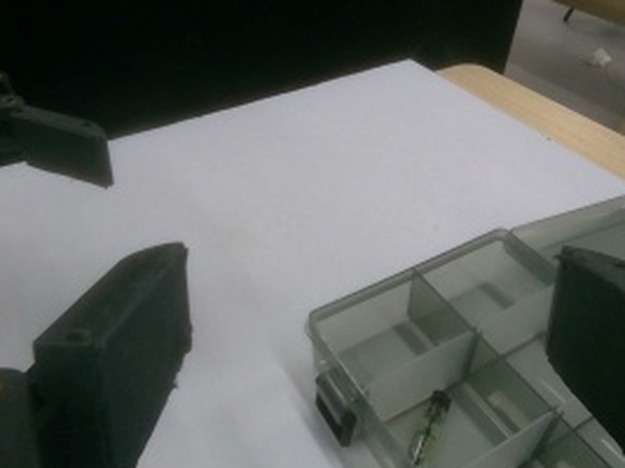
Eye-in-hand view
Is the surface at <127, 340> located more distant from the camera compared to the surface at <354, 427>? -> no
Which is further off, the surface at <293, 424> or the surface at <586, 300>? -> the surface at <293, 424>
What's the range from the camera to the surface at <523, 200> in cm? -> 37.5 cm
I'm trying to figure out how much farther back the surface at <211, 167> is than the surface at <167, 293>. Any idea in cm? -> 34.2 cm
How far apart are the surface at <211, 167> and the surface at <523, 200> in real space, point to point in cm? -> 24.4 cm
how far away is the surface at <167, 293> from the surface at <354, 427>
(in cm) -> 17.1 cm
Judging from the image, how far is the surface at <293, 424> from the surface at <586, 300> in cm? -> 19.6 cm
